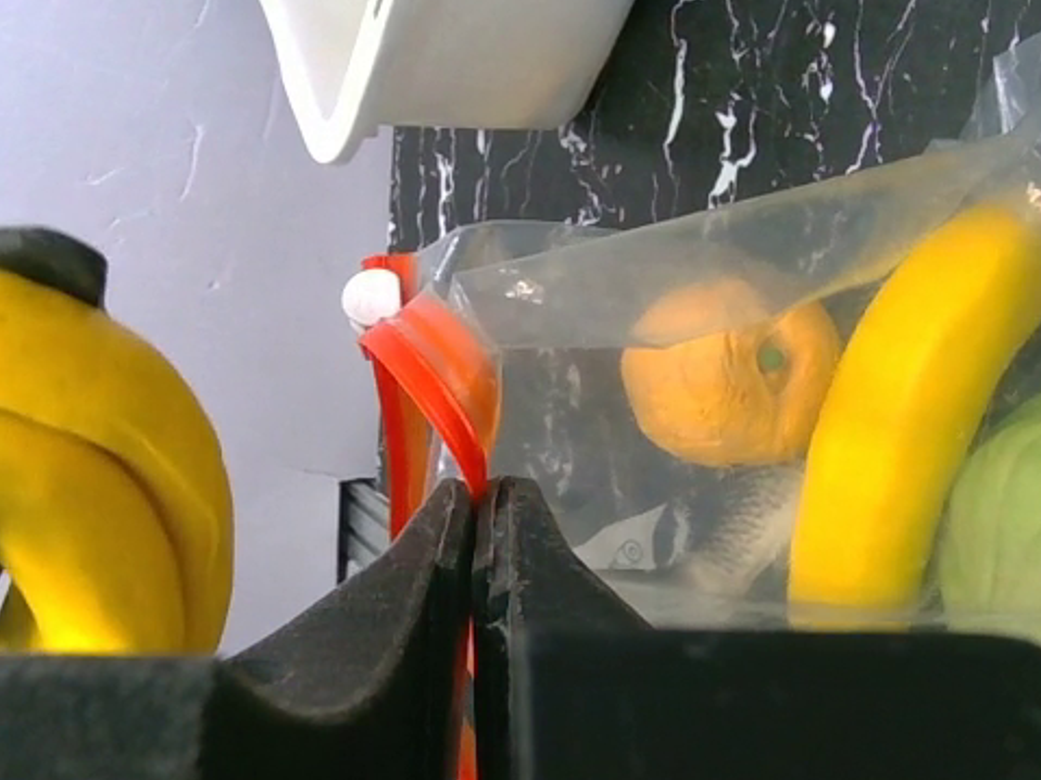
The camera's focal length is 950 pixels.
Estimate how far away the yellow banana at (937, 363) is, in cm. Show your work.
Actual span: about 12.2 cm
Endpoints: (812, 602), (1023, 200)
Apparent span = sqrt((1023 - 812)^2 + (602 - 200)^2) = 454 px
Distance = focal length * actual span / apparent span = 950 * 12.2 / 454 = 25.5 cm
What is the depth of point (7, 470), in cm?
15.3
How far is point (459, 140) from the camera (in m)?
0.65
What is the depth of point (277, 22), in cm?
52.1
